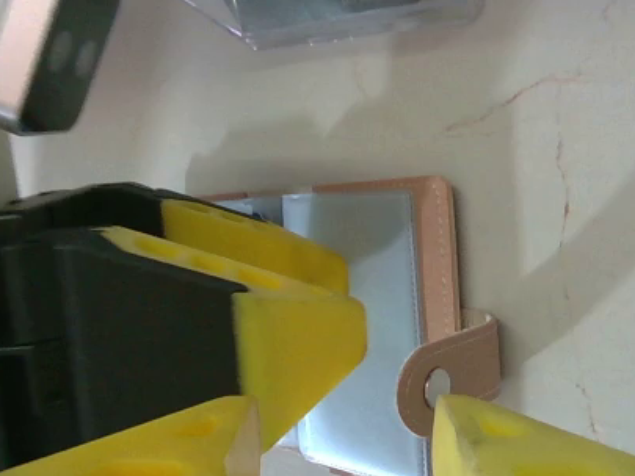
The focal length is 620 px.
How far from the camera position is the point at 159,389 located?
12.4cm

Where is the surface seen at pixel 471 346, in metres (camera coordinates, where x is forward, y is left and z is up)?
(0.158, -0.039, -0.028)

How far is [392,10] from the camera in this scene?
0.186 meters

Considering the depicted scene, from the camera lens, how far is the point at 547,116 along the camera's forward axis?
0.524ft

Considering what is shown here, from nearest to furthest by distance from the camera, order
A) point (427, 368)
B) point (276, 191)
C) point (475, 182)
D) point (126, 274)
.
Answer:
1. point (126, 274)
2. point (427, 368)
3. point (475, 182)
4. point (276, 191)

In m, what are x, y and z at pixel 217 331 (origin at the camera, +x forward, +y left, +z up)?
(0.122, 0.019, -0.018)

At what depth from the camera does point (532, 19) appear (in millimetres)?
160

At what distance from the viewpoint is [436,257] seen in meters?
0.182

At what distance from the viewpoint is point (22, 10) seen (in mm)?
136

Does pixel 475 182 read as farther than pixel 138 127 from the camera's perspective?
No

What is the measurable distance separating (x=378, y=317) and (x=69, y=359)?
0.100 meters

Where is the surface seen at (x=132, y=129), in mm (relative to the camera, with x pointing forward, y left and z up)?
(321, 96, 57)

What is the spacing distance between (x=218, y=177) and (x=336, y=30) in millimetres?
89

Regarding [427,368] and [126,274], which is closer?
[126,274]

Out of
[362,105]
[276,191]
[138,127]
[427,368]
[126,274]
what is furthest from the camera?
[138,127]

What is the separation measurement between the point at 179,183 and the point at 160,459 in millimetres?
230

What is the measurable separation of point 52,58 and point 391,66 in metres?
0.102

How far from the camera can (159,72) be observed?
297mm

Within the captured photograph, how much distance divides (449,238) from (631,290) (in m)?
0.050

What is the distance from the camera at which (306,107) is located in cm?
22.6

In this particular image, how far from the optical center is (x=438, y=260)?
0.182 m

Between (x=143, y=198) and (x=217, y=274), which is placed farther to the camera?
(x=143, y=198)

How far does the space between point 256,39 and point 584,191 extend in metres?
0.141
